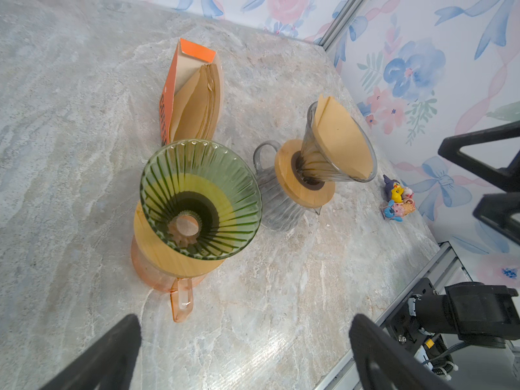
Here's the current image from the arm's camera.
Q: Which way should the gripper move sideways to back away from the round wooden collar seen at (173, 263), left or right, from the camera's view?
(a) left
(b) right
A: (b)
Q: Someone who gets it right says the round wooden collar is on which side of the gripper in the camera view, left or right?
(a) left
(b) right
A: (a)
